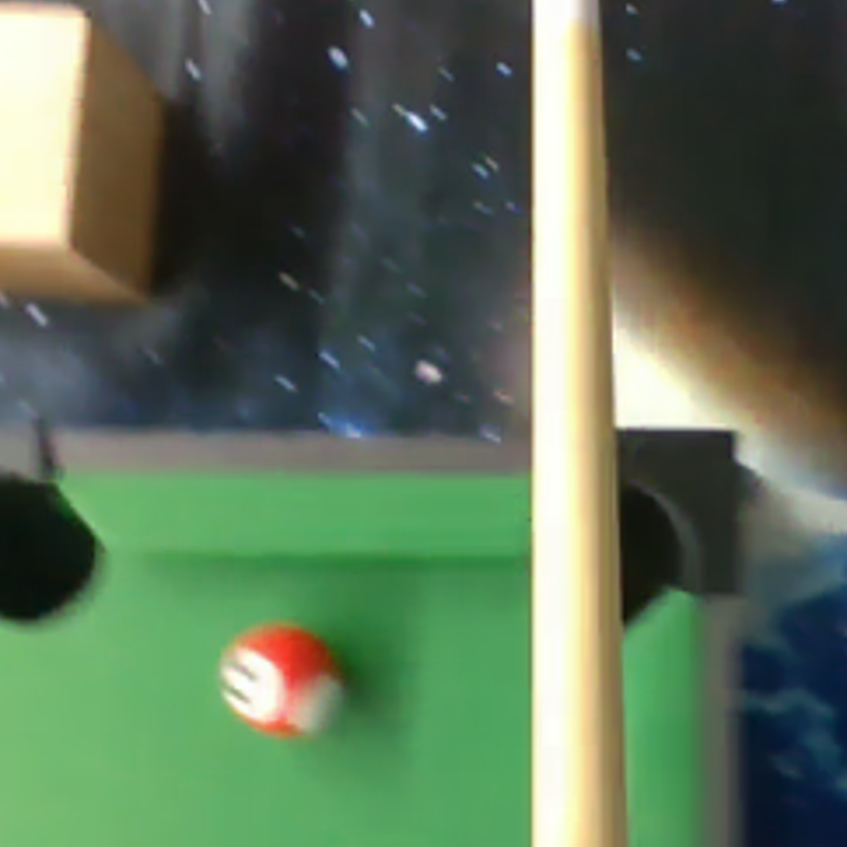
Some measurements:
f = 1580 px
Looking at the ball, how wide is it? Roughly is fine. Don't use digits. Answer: three centimetres
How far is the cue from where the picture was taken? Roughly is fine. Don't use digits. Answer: seventeen centimetres
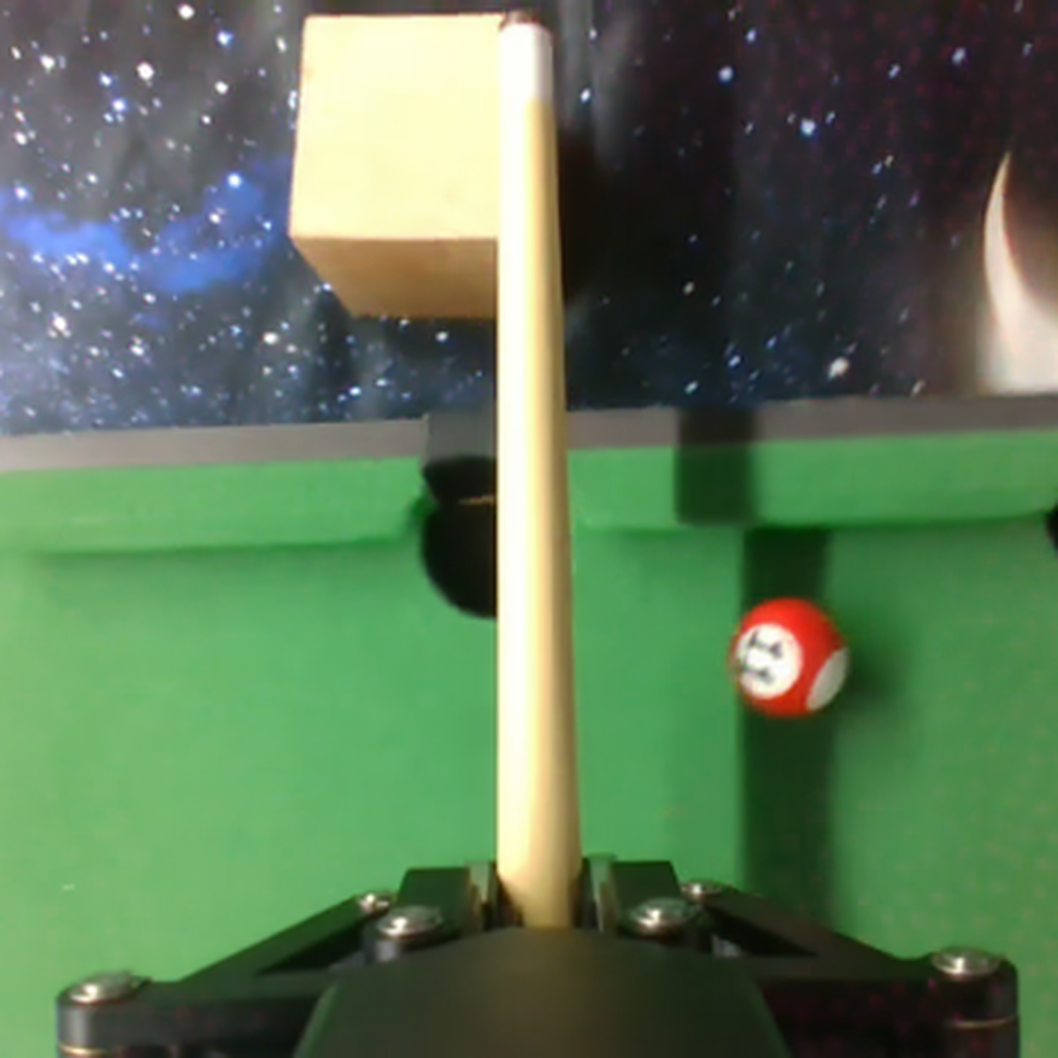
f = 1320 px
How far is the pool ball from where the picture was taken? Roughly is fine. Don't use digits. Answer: twenty-seven centimetres
